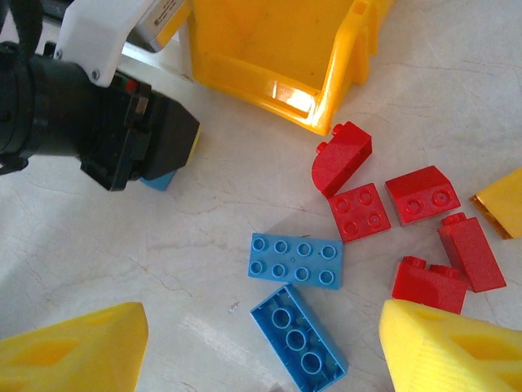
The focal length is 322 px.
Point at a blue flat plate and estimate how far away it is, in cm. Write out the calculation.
Location: (296, 261)
Opposite edges: (250, 255), (342, 265)
Span in the image = √((342 − 250)² + (265 − 255)²) = 93 px
Physical span ≈ 6.4 cm
Distance from the camera = focal length × physical span / span in the image = 322 × 6.4 / 93 = 22.2 cm
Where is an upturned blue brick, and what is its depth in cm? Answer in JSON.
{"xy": [298, 338], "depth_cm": 21.0}
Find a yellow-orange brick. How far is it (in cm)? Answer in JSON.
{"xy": [501, 203], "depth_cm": 18.4}
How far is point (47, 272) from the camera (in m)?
0.319
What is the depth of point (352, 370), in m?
0.210
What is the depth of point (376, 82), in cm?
23.7
